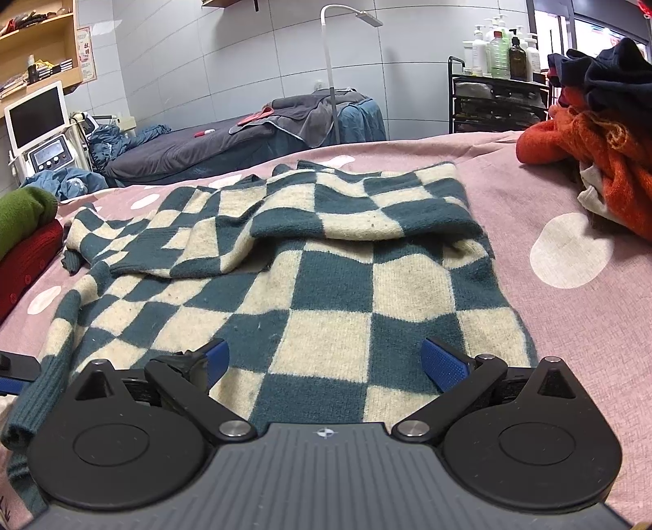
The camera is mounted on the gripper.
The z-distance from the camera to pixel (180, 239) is 12.6 inches.
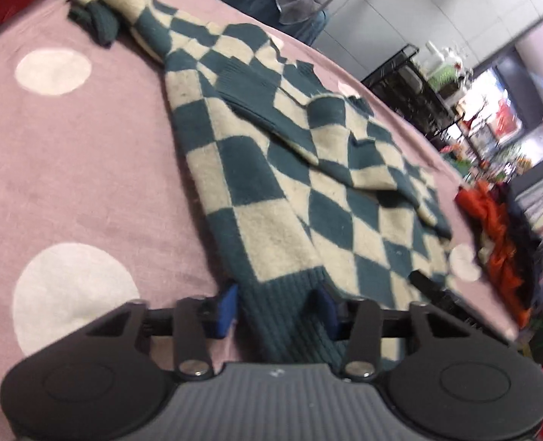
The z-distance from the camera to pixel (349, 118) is 12.8 inches.
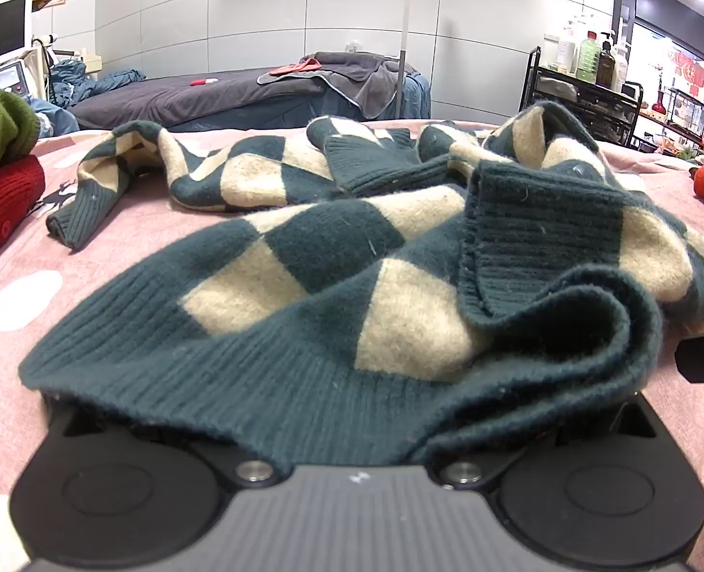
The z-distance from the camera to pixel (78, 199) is 9.1 inches.
